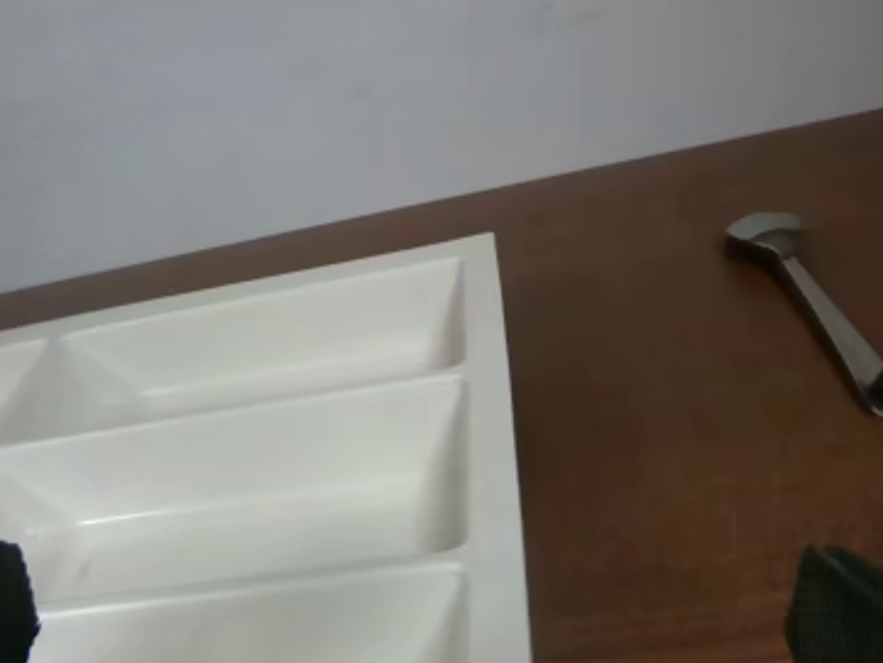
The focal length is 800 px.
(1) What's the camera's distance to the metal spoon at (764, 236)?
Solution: ~441 millimetres.
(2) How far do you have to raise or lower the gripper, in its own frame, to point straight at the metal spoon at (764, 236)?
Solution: 84 millimetres down.
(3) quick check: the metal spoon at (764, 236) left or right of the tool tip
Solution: Right.
